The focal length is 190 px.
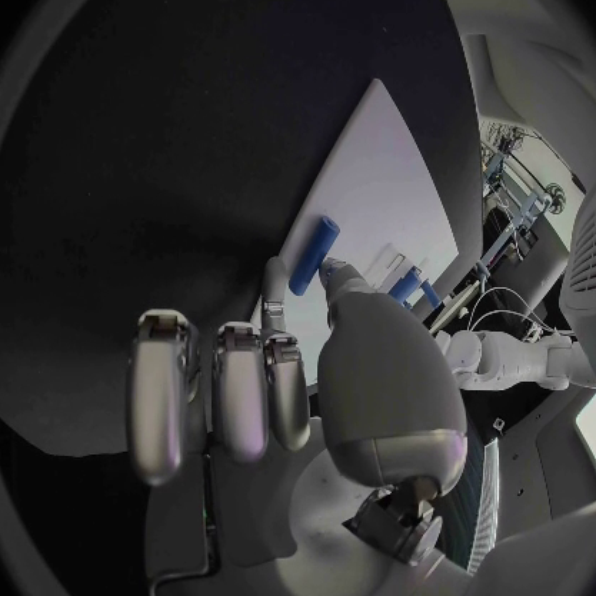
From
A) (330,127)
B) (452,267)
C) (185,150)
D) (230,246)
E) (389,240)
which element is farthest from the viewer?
(452,267)

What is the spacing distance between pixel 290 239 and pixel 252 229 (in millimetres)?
27

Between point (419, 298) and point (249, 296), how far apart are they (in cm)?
39.0

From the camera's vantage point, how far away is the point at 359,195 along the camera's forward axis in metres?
0.127

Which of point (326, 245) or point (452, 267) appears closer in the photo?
point (326, 245)

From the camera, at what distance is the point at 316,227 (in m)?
0.129

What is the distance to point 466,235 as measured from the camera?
0.945 ft

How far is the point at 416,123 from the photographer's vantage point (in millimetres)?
102

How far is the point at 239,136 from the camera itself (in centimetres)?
7.8

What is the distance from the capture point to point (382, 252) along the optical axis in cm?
18.7

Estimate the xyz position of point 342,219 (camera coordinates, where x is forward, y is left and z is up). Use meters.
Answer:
(0.135, -0.032, 0.047)

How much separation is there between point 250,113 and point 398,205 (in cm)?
13.4

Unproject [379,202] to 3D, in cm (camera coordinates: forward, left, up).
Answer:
(13.9, -6.4, 6.2)

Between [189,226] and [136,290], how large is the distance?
0.054m

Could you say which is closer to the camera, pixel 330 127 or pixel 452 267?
pixel 330 127

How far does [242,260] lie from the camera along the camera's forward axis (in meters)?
0.127

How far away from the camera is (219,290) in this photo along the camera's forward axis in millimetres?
134

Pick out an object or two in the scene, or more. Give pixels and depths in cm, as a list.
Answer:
- peg (313, 250): 12.8 cm
